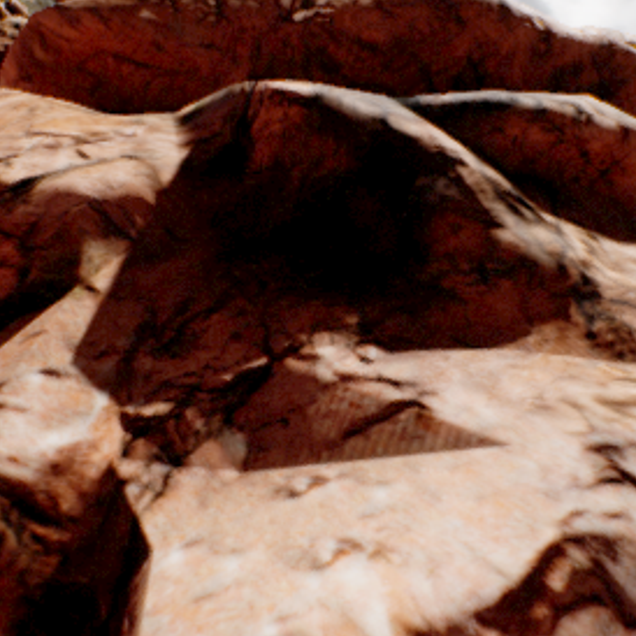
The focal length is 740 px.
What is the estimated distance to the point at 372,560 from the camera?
331 inches

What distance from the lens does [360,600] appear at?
7.86m

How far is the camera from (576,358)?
1269cm

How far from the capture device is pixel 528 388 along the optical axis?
38.7 ft

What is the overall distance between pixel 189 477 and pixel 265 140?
8165mm

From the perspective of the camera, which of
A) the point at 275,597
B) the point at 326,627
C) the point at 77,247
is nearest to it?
the point at 326,627

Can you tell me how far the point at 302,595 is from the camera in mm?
8091

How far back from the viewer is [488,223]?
14491 mm

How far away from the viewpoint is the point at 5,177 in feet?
49.0

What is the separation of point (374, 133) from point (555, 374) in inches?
264

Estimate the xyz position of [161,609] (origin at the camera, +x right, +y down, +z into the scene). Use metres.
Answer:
(-1.76, 3.27, 8.70)

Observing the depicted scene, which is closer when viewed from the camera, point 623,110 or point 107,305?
point 107,305

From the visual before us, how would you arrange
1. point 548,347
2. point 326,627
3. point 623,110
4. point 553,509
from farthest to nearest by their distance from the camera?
1. point 623,110
2. point 548,347
3. point 553,509
4. point 326,627

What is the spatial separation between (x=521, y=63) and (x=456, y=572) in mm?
16322

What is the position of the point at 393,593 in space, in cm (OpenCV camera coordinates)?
(80, 284, 793)

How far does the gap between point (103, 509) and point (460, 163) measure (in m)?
9.90

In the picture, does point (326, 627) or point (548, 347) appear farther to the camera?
point (548, 347)

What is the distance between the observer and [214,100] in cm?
1883

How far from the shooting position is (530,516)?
29.4 ft

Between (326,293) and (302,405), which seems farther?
(326,293)

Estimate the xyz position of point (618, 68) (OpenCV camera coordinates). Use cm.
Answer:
(864, -717, 2060)

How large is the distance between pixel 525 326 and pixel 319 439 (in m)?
4.43

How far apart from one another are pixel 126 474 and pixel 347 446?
3.26 metres
